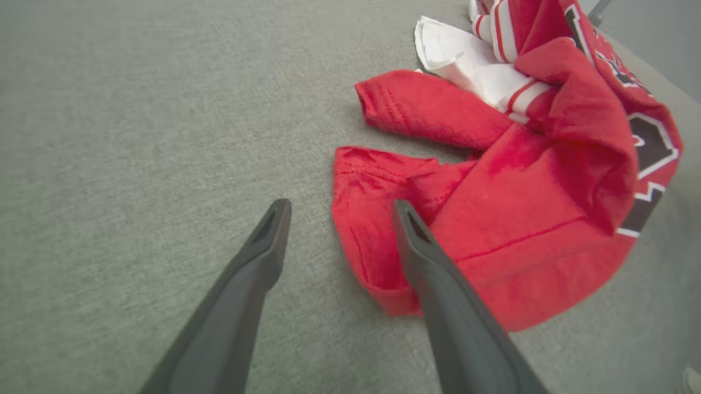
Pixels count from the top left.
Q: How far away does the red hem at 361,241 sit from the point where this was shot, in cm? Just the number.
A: 11.7
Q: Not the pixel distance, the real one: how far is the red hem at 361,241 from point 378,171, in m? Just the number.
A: 0.039
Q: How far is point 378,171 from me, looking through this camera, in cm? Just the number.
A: 13.6
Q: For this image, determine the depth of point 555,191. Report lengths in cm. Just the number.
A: 11.7
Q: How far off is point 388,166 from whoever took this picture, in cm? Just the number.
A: 13.9
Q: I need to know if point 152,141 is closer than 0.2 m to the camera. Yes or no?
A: yes
